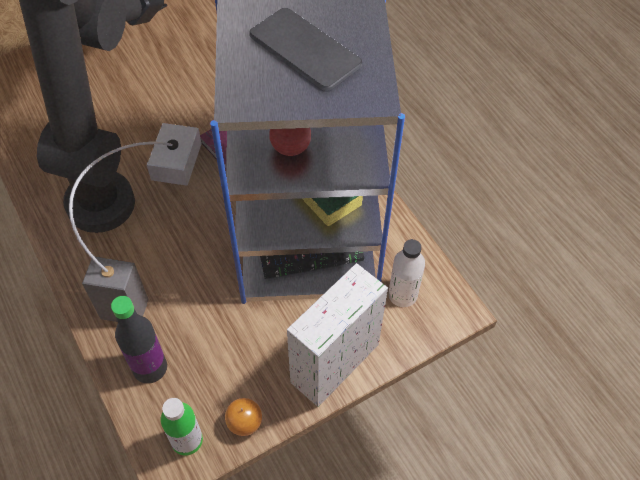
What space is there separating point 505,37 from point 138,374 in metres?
2.219

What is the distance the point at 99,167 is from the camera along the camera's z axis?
4.426 ft

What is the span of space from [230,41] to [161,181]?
0.535 m

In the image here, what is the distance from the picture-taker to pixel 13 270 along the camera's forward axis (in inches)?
95.33

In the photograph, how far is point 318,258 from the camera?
1.423 meters

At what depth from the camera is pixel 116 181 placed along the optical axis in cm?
150.8

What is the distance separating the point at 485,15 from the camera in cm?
305.3

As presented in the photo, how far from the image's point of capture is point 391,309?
140.0 cm

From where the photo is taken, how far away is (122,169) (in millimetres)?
1568

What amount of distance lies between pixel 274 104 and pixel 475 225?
1.615 meters

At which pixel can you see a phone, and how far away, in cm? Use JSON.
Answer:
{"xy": [306, 49], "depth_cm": 105.5}

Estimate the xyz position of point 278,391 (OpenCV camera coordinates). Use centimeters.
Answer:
(-7.0, 25.7, 131.5)

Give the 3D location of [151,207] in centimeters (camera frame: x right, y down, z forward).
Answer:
(-33.0, -6.4, 151.8)

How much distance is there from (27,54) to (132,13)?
0.448 m

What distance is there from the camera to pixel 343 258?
1423 millimetres

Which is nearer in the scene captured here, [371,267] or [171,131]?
[371,267]

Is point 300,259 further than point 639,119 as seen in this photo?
No

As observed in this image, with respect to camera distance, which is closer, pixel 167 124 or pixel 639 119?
pixel 167 124
